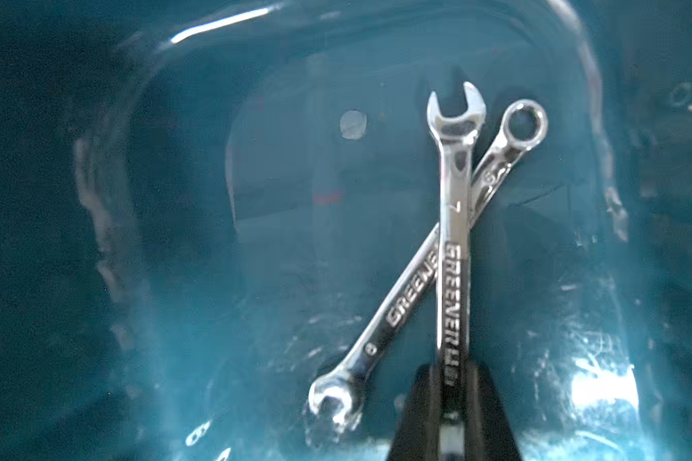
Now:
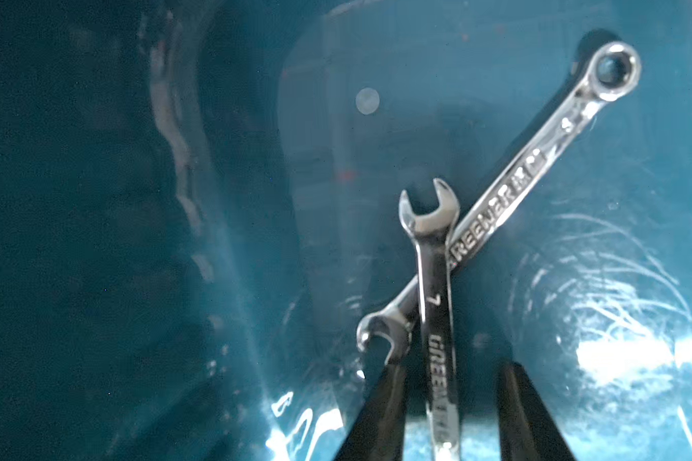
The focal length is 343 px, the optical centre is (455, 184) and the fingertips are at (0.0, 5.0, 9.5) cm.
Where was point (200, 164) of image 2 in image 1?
[125, 235]
